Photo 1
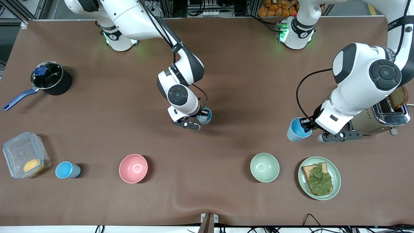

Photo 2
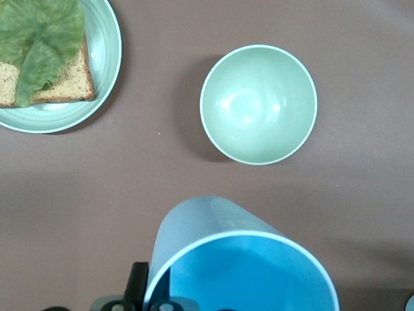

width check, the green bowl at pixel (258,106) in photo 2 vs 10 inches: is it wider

No.

